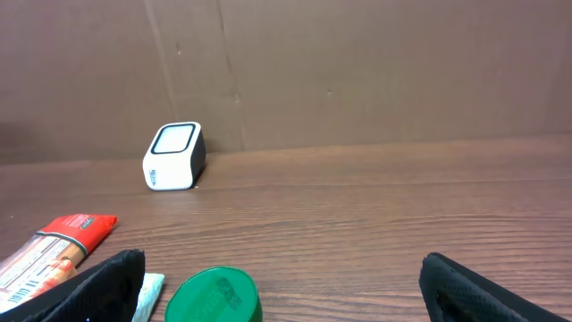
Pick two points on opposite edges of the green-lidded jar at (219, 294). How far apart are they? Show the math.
Actual size ≈ 6.2 cm
Edge pixels: (175, 294), (257, 294)
Size in pixels = 257 - 175 = 82 px
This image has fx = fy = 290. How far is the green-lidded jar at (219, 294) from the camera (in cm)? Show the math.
Depth = focal length × actual size / size in pixels = 290 × 6.2 / 82 = 21.9 cm
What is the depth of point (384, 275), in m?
0.306
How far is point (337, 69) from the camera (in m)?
0.557
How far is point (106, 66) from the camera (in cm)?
61.0
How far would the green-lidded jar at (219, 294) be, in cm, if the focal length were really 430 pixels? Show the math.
Depth = focal length × actual size / size in pixels = 430 × 6.2 / 82 = 32.5 cm
